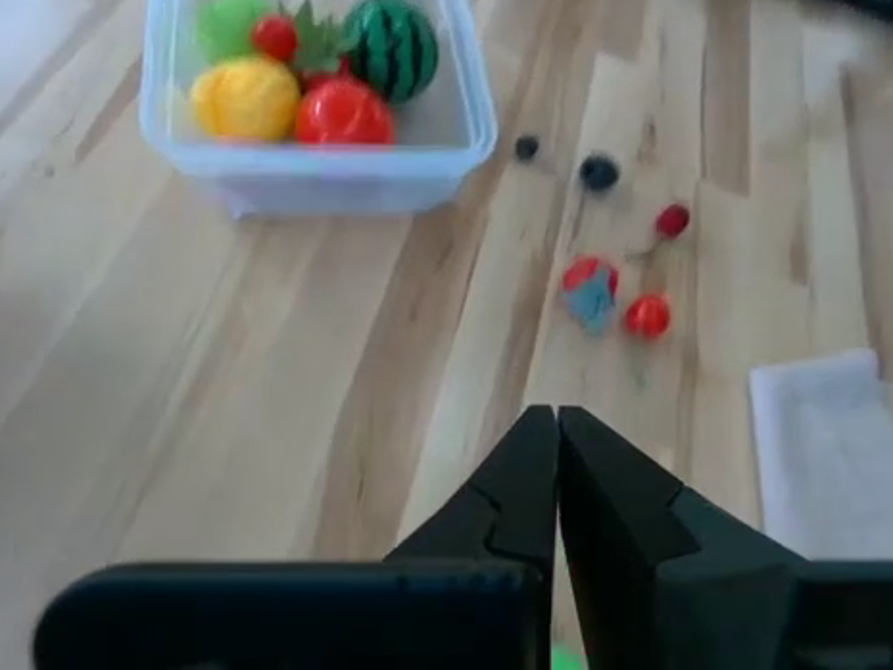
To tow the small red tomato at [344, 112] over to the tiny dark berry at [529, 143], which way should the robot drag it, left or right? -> right
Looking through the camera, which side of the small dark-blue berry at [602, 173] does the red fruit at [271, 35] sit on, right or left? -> left
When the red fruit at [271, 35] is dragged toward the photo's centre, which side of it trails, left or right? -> left
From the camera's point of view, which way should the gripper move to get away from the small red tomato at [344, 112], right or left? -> right
